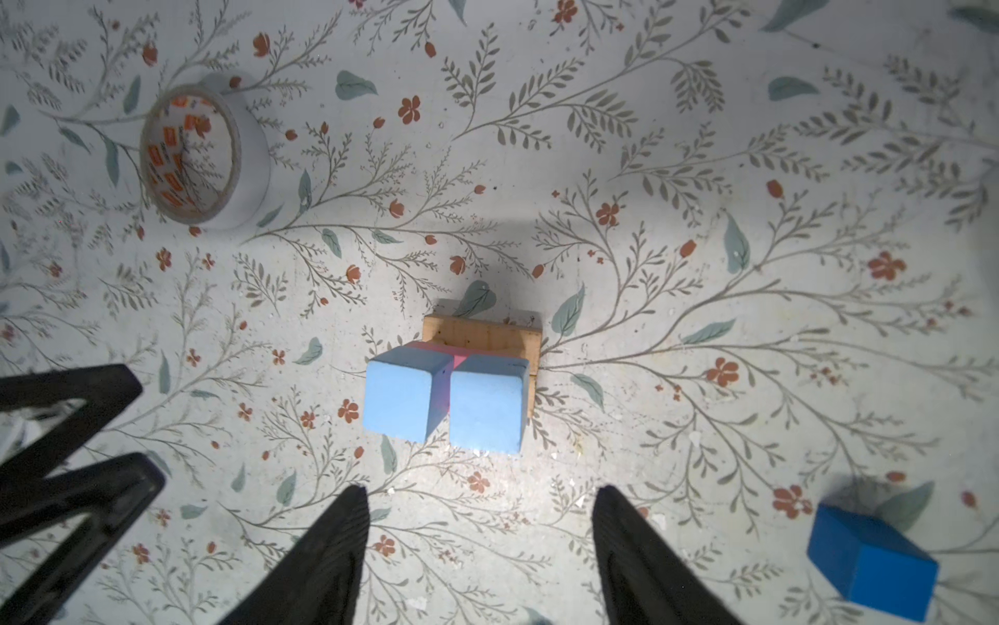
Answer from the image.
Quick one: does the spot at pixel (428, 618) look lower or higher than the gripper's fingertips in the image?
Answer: Lower.
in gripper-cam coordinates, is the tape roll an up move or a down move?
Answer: Up.
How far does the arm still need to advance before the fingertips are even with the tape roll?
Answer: 23.5 centimetres.
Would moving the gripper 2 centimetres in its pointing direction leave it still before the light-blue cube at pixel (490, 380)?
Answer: Yes.
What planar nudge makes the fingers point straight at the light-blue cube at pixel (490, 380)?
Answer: Right 0.5 centimetres, up 0.0 centimetres.
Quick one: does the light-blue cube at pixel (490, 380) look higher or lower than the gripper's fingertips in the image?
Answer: Higher.
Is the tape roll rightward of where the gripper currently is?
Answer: No.
